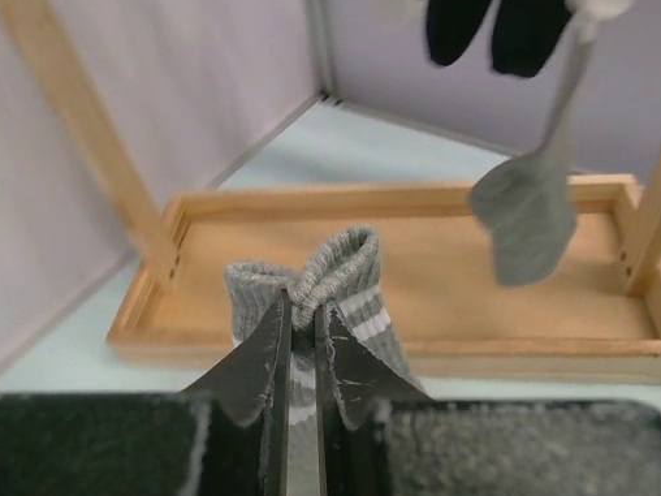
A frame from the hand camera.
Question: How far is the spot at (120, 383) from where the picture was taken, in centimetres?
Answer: The depth is 54.9cm.

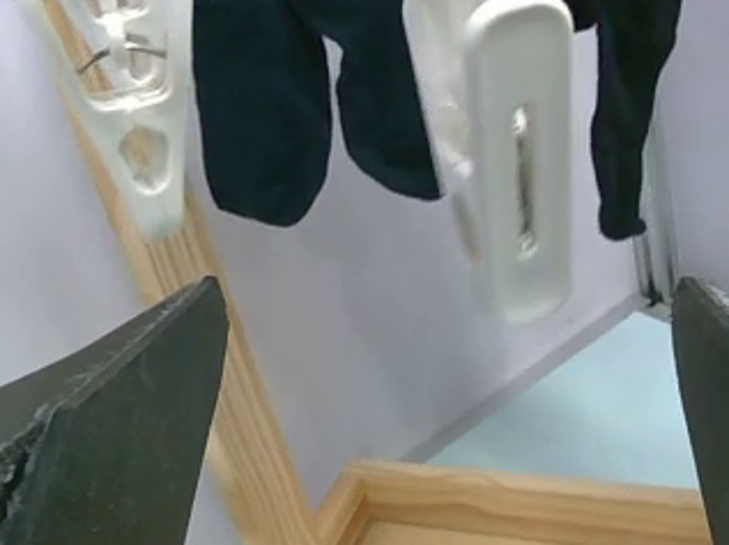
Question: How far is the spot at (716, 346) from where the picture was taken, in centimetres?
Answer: The depth is 12.1cm.

